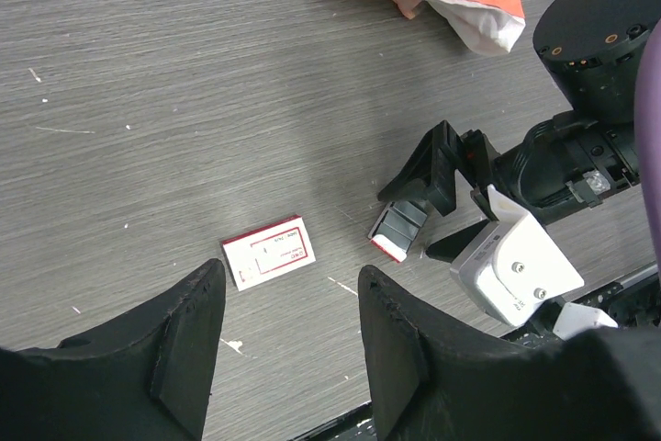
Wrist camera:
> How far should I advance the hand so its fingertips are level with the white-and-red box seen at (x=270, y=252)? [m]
0.104 meters
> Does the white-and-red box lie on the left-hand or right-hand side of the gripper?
left
